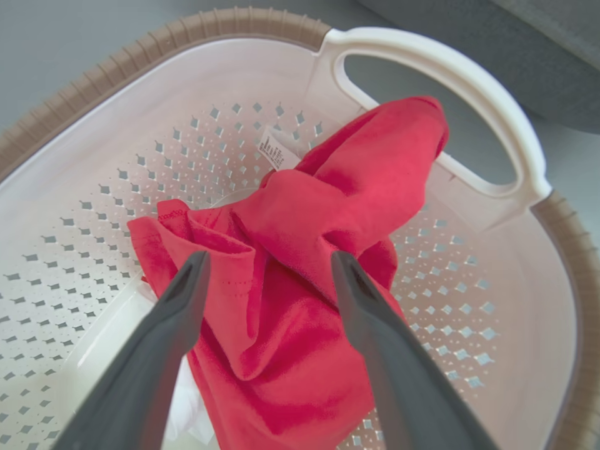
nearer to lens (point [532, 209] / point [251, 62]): point [532, 209]
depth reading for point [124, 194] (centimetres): 19.1
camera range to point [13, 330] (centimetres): 17.5
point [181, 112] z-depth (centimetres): 17.7
